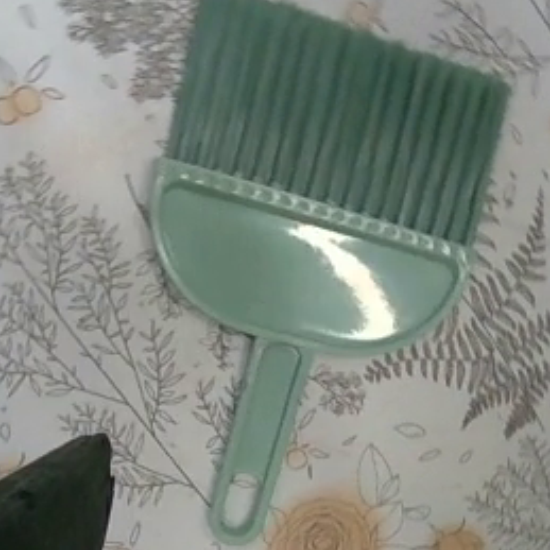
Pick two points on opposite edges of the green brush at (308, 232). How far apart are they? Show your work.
Physical size ≈ 19.7 cm
Endpoints: (228, 542), (360, 32)
Size in pixels = √((360 − 228)² + (542 − 32)²) = 527 px
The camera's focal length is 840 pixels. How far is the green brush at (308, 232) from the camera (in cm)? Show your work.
Depth = focal length × physical size ÷ size in pixels = 840 × 19.7 ÷ 527 = 31.4 cm
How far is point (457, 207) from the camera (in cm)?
31.7
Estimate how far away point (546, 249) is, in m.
0.328
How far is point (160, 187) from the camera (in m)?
0.296
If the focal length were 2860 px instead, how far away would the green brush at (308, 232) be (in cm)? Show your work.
Depth = focal length × physical size ÷ size in pixels = 2860 × 19.7 ÷ 527 = 106.9 cm
